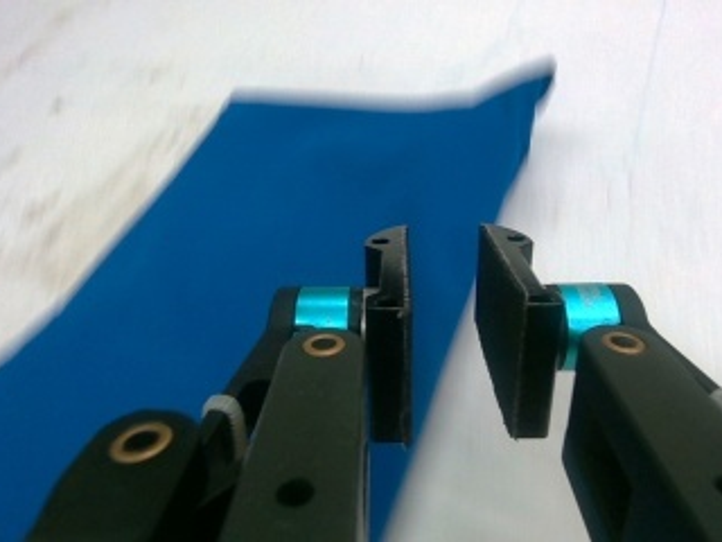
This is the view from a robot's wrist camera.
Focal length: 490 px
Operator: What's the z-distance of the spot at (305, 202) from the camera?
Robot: ~21.5 centimetres
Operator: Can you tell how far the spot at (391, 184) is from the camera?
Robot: ~20.1 centimetres
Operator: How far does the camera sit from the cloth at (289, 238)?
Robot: ~20.6 centimetres
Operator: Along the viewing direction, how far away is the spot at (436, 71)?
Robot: ~25.1 centimetres
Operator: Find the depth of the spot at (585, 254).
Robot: ~16.4 centimetres
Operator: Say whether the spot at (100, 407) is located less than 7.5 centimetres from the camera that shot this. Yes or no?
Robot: No
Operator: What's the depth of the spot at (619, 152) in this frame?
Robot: ~18.5 centimetres
